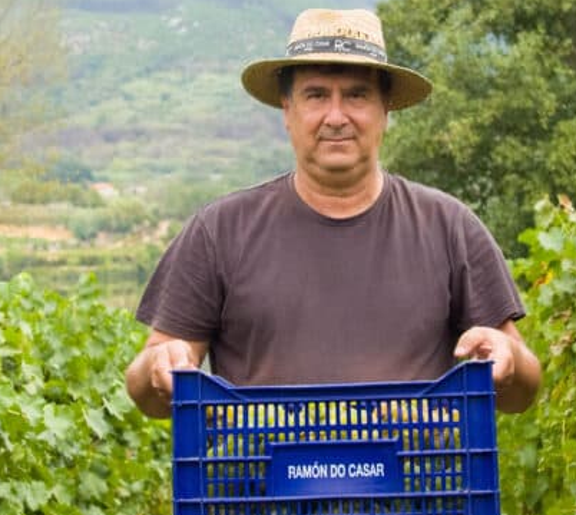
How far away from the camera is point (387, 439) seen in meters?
3.08

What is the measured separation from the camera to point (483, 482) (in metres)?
3.08

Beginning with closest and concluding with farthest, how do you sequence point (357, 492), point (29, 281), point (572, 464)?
point (357, 492) → point (572, 464) → point (29, 281)

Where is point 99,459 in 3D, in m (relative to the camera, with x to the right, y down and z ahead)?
(-0.87, 0.93, 7.67)

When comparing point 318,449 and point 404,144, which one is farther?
point 404,144

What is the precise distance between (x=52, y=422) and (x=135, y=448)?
366 cm

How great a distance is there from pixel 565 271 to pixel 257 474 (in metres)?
3.47

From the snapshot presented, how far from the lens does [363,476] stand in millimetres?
3080

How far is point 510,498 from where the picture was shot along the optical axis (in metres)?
7.60

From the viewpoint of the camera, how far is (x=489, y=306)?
351 cm

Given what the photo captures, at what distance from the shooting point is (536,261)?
6953mm

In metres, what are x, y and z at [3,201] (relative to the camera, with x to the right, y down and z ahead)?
(-7.37, -1.45, 42.86)

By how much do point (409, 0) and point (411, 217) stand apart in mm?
28735

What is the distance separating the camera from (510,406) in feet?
11.7

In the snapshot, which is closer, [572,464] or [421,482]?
[421,482]

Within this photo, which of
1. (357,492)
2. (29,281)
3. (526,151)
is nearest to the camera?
(357,492)

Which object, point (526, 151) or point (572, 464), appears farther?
point (526, 151)

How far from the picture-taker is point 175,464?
10.1ft

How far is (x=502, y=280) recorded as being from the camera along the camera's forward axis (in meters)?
3.54

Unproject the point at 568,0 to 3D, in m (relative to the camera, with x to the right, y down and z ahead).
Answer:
(5.10, -4.67, 29.98)

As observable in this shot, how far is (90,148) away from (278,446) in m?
76.9

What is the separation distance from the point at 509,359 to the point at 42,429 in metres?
2.89

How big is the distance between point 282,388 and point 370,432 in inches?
7.2
